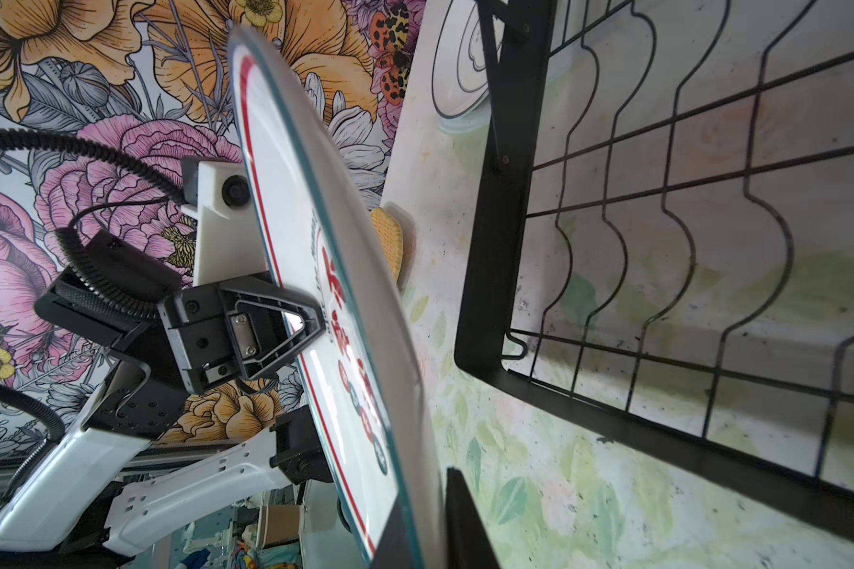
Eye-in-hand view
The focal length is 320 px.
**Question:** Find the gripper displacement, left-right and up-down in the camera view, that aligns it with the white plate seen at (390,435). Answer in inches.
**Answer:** 0.3 inches to the left, 1.6 inches up.

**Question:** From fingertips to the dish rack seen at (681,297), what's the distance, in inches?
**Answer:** 7.1 inches.

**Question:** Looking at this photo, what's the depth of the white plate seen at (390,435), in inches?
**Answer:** 2.3 inches.

